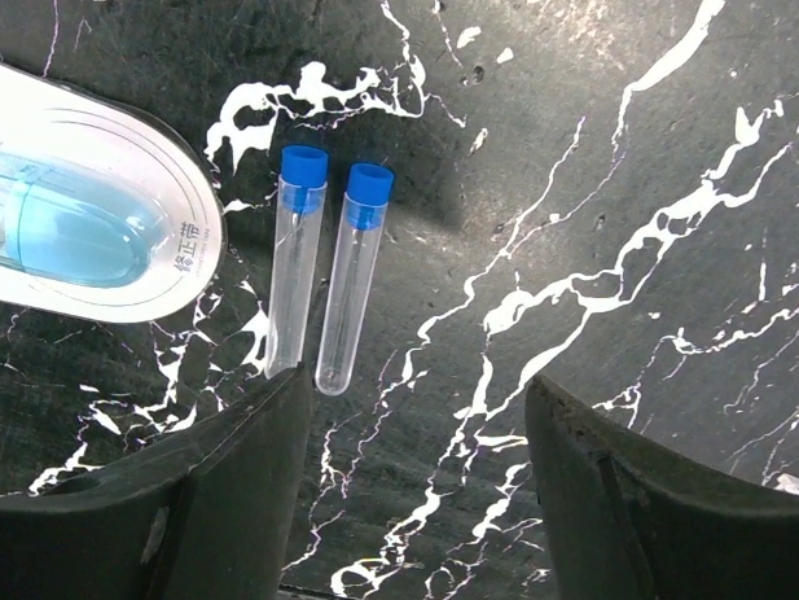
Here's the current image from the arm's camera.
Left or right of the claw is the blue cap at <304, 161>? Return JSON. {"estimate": "left"}
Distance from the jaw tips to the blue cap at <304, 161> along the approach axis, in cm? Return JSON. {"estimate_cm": 5}
